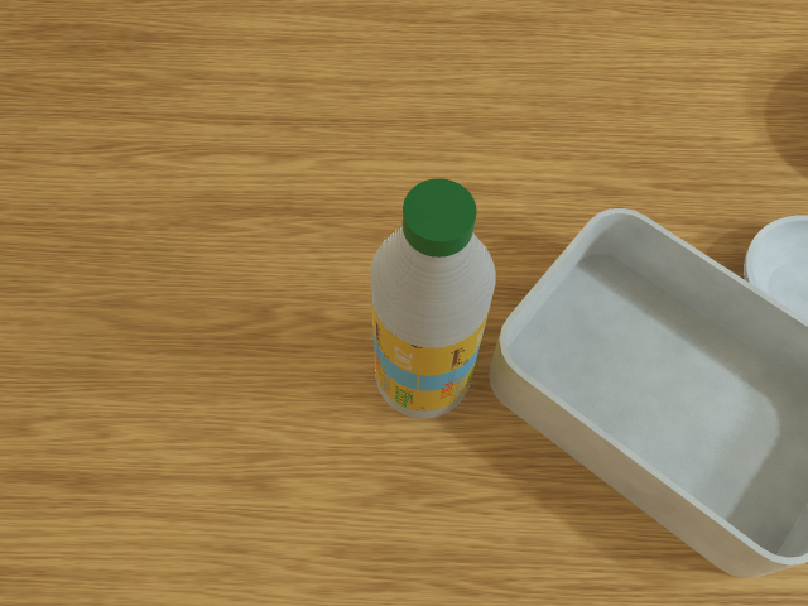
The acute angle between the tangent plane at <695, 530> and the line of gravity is 0 deg.
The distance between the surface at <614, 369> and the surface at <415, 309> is 189 mm.
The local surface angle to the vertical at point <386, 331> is 0 deg.
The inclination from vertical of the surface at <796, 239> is 45 deg.
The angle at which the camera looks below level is 65 deg.
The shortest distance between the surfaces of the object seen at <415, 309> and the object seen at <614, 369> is 11 mm.
